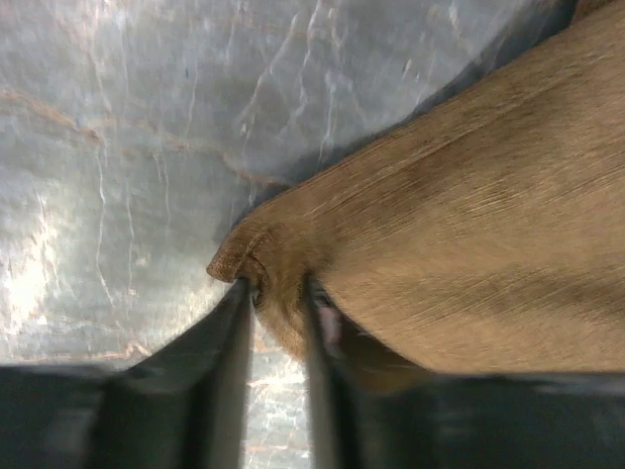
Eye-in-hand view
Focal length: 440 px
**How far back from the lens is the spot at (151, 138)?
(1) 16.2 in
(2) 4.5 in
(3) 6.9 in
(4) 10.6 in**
(2) 4.5 in

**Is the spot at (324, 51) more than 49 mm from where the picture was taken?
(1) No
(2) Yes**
(2) Yes

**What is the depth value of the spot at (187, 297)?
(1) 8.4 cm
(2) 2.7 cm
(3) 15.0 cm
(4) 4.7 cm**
(3) 15.0 cm

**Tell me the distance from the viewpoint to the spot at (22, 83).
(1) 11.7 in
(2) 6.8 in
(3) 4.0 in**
(3) 4.0 in

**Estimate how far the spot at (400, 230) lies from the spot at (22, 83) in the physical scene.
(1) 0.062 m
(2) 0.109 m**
(2) 0.109 m

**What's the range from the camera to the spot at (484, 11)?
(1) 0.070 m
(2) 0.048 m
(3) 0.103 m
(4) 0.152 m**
(3) 0.103 m

